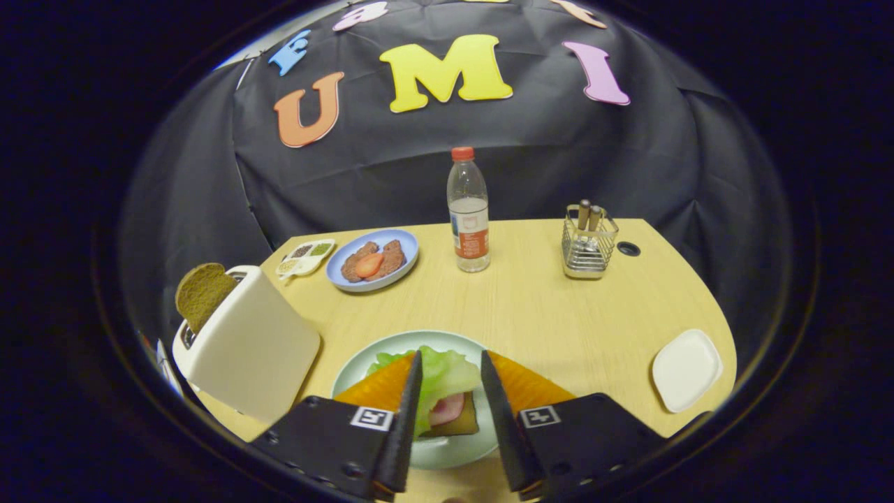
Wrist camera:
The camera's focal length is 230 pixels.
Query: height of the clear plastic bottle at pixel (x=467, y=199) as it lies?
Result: about 22.1 centimetres
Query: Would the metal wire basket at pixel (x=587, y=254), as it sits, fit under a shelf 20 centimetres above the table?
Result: yep
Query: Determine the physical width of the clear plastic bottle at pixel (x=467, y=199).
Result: about 5.9 centimetres
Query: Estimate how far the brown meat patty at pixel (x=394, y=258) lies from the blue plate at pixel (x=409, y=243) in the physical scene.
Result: about 6.2 centimetres
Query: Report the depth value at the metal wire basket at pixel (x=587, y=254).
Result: about 34.3 centimetres
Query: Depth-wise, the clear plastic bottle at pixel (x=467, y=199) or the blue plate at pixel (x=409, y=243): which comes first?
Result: the clear plastic bottle
